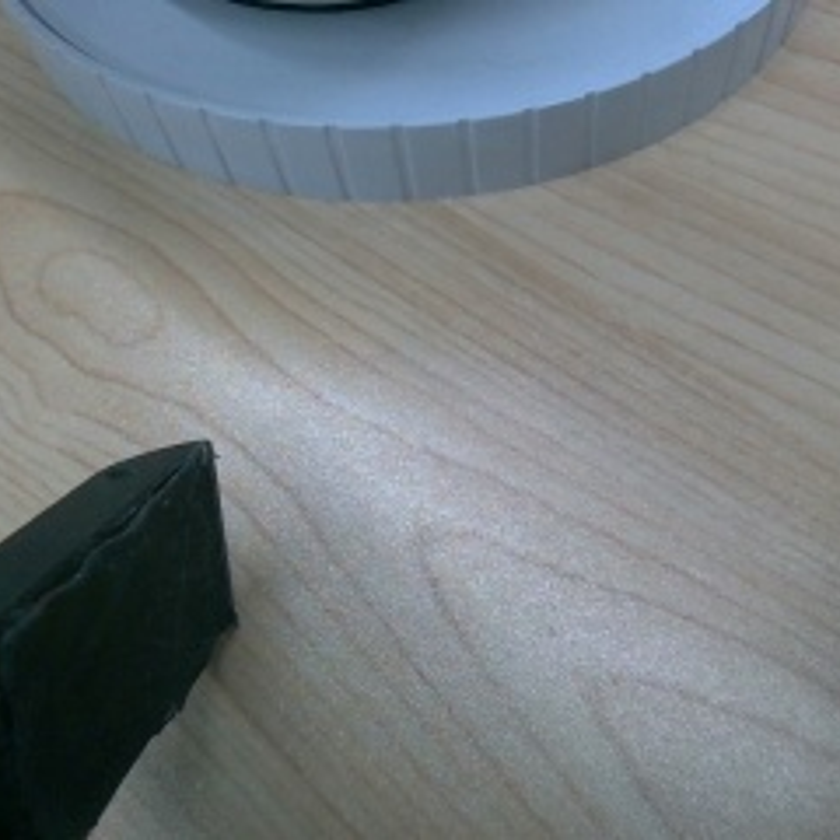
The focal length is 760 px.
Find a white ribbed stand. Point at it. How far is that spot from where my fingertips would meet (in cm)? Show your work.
Where the fingertips would meet: pixel (587, 463), depth ≈ 11.2 cm
White ribbed stand: pixel (407, 99), depth ≈ 11.8 cm
Forward = object depth − fingertip depth = 11.8 − 11.2 = 0.6 cm
Right of the fingertips ≈ -2.7 cm
Down from the fingertips ≈ -5.6 cm
Straight-line distance = √(forward² + right² + down²) = √(0.6² + (-2.7)² + (-5.6)²) = 6.2 cm
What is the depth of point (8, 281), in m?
0.119
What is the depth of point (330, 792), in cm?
8.6
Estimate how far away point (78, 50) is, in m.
0.123
